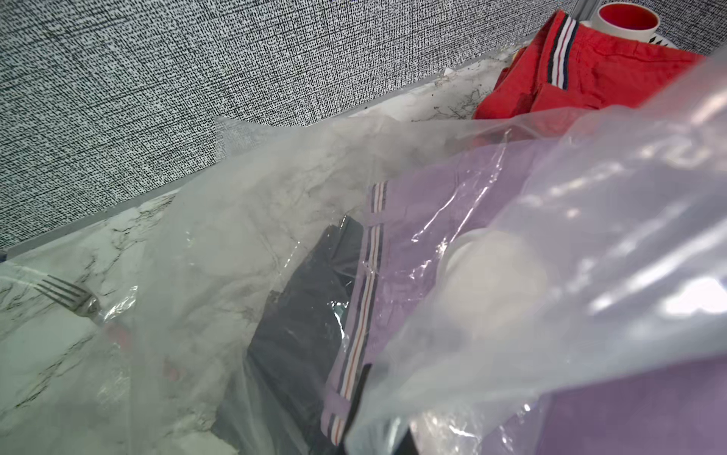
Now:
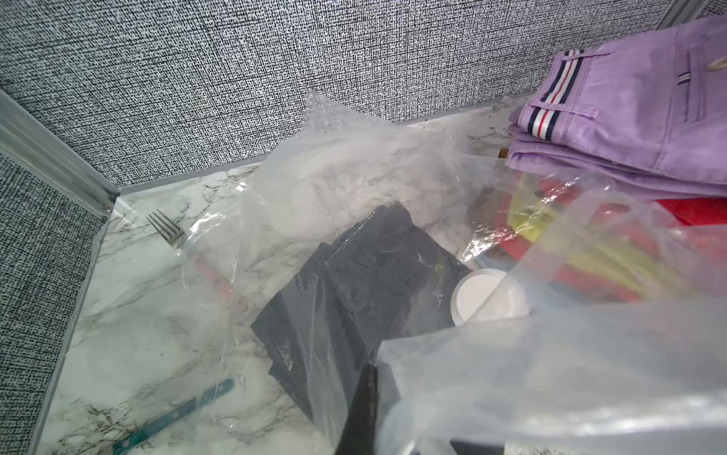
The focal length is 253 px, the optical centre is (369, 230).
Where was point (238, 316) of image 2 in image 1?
[168, 388]
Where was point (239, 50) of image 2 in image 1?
[111, 59]
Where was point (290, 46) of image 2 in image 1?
[180, 44]
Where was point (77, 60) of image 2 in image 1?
out of view
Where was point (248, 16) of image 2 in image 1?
[109, 14]
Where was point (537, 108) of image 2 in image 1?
moved
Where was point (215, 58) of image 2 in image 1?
[81, 73]
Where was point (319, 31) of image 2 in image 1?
[213, 21]
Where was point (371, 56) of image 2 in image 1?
[286, 44]
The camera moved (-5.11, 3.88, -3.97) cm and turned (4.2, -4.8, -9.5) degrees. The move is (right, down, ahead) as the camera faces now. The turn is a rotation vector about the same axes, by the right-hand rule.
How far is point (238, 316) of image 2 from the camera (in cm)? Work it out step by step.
Same point in image 1: (168, 388)
Lens distortion: small, but non-square pixels can throw off triangulation
Depth by eye ≈ 31.3 cm
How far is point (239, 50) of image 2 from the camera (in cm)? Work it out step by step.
Same point in image 1: (111, 59)
Lens distortion: small, but non-square pixels can throw off triangulation
Depth by eye ≈ 37.9 cm
